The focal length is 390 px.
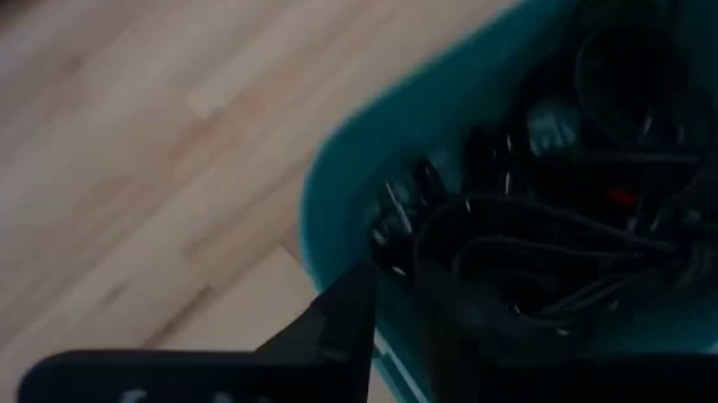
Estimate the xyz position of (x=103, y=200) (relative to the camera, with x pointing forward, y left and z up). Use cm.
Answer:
(26.0, 16.8, 0.0)

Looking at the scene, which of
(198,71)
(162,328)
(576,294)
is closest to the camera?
(576,294)

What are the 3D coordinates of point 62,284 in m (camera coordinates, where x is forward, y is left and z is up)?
(0.252, 0.191, -0.054)

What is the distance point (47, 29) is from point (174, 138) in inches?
4.59

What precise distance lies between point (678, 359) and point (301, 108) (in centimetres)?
25.9

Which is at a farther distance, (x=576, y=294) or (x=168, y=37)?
(x=168, y=37)

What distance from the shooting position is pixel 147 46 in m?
0.274

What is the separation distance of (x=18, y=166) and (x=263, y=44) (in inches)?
7.12

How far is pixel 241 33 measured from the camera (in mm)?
278

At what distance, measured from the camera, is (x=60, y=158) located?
10.32 inches

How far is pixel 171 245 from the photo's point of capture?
0.846 ft

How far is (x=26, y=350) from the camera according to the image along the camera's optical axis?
24.6 cm

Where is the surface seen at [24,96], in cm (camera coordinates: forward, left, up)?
(26.6, 22.4, 7.1)

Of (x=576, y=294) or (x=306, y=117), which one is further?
(x=306, y=117)

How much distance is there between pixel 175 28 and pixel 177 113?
6.1 centimetres

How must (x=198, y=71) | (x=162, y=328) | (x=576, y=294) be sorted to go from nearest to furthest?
(x=576, y=294) < (x=162, y=328) < (x=198, y=71)

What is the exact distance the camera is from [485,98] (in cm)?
23.0

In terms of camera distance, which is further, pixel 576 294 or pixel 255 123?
pixel 255 123

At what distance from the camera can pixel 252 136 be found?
0.883 ft

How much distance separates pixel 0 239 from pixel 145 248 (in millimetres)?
92

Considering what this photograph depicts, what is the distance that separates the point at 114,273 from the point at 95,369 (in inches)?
10.27

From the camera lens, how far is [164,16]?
27.7 centimetres

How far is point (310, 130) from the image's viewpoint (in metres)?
0.271
